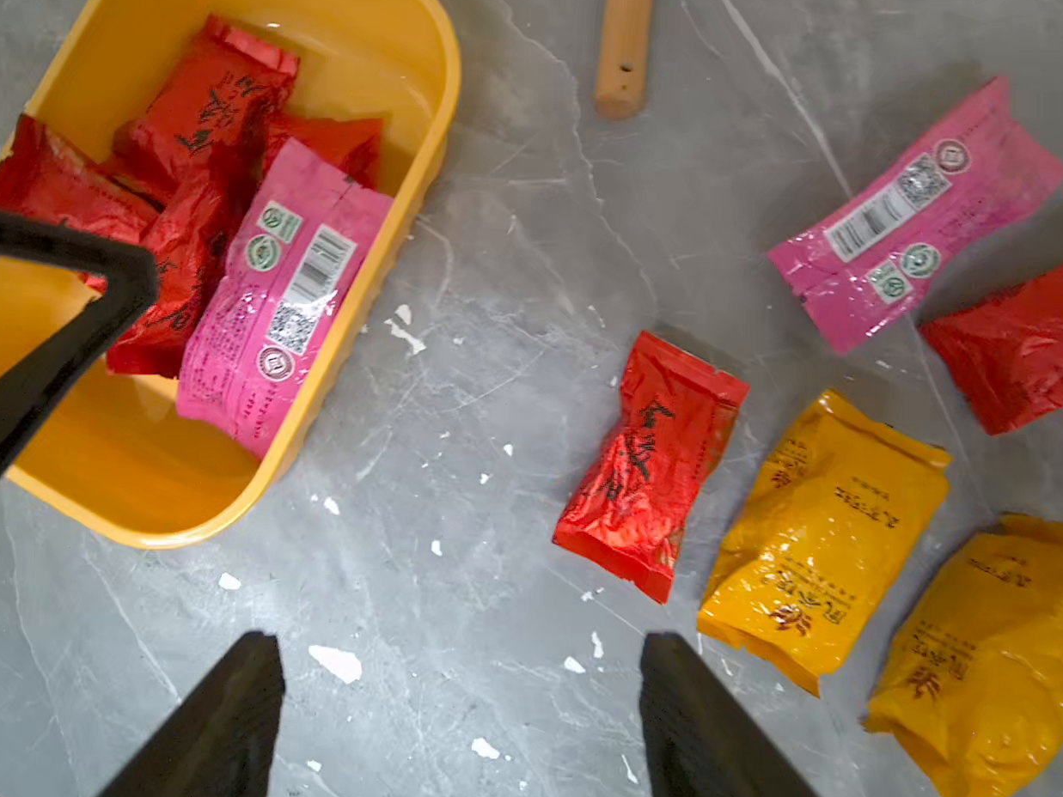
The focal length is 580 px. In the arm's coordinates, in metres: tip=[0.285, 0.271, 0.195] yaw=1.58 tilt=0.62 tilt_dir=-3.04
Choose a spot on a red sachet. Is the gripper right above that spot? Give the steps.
Red sachet: at (620, 526)
Where the gripper would land: (474, 510)
Error right in the image ≈ 0.064 m
Error up in the image ≈ -0.001 m
Image right, in the arm's axes = (cos(yaw), sin(yaw)) = (cos(1.58), sin(1.58)) = (-0.009, 1.000)
Image up, in the arm's axes = (-sin(yaw), cos(yaw)) = (-1.000, -0.009)
Move = error right * image right + error up * image up = 0.064 * (-0.009, 1.000) + (-0.001) * (-1.000, -0.009) = (0.000, 0.064) m
New position = tip + move = (0.285, 0.271) + (0.000, 0.064) = (0.285, 0.335) m
Distance to move = sqrt(0.000^2 + 0.064^2) = 0.064 m
Lined up (within 0.02 m)? 0.064 >= 0.02, so no
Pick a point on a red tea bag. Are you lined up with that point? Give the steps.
Red tea bag: at (231, 82)
Where the gripper would land: (474, 510)
Error right in the image ≈ -0.118 m
Error up in the image ≈ 0.191 m
Image right, in the arm's axes = (cos(yaw), sin(yaw)) = (cos(1.58), sin(1.58)) = (-0.009, 1.000)
Image up, in the arm's axes = (-sin(yaw), cos(yaw)) = (-1.000, -0.009)
Move = error right * image right + error up * image up = -0.118 * (-0.009, 1.000) + 0.191 * (-1.000, -0.009) = (-0.190, -0.120) m
New position = tip + move = (0.285, 0.271) + (-0.190, -0.120) = (0.095, 0.151) m
Distance to move = sqrt((-0.190)^2 + (-0.120)^2) = 0.225 m
Lined up (within 0.02 m)? 0.225 >= 0.02, so no
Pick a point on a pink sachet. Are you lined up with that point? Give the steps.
Pink sachet: at (976, 174)
Where the gripper would land: (474, 510)
Error right in the image ≈ 0.216 m
Error up in the image ≈ 0.140 m
Image right, in the arm's axes = (cos(yaw), sin(yaw)) = (cos(1.58), sin(1.58)) = (-0.009, 1.000)
Image up, in the arm's axes = (-sin(yaw), cos(yaw)) = (-1.000, -0.009)
Move = error right * image right + error up * image up = 0.216 * (-0.009, 1.000) + 0.140 * (-1.000, -0.009) = (-0.142, 0.215) m
New position = tip + move = (0.285, 0.271) + (-0.142, 0.215) = (0.143, 0.486) m
Distance to move = sqrt((-0.142)^2 + 0.215^2) = 0.258 m
Lined up (within 0.02 m)? 0.258 >= 0.02, so no
